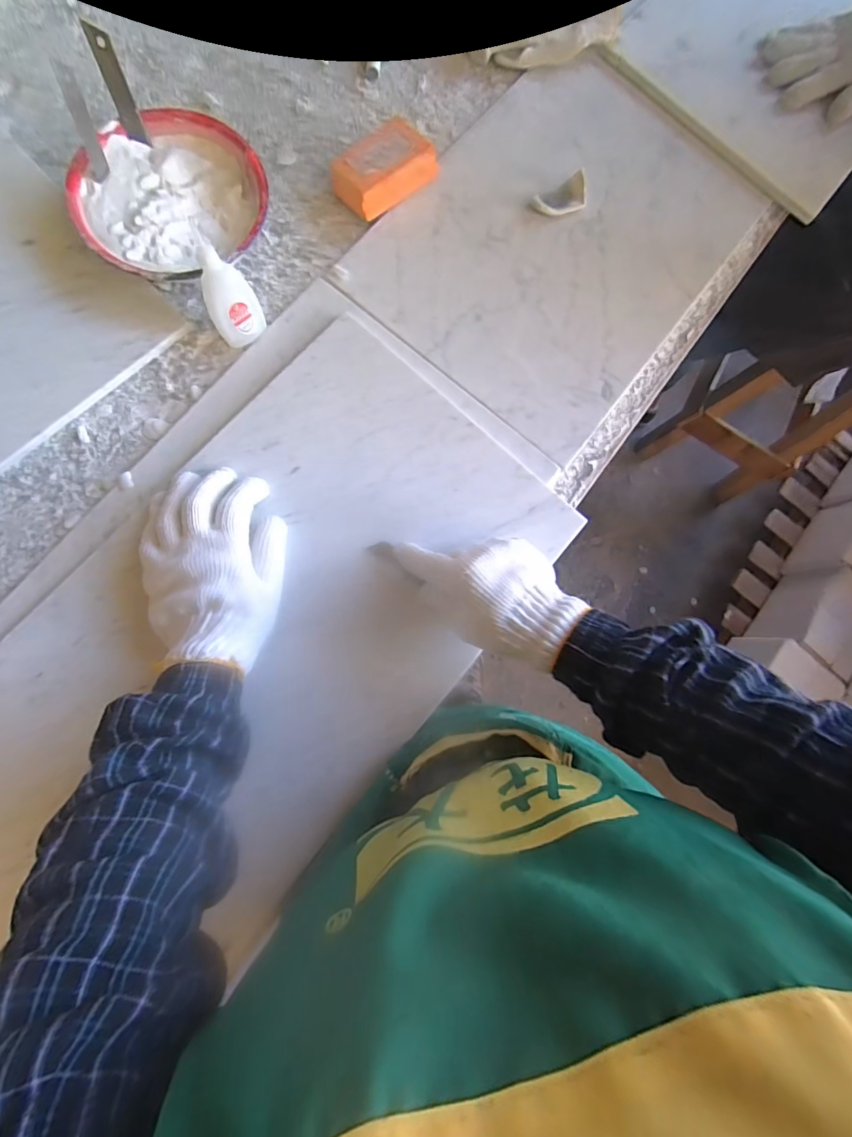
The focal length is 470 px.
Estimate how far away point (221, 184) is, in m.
0.42
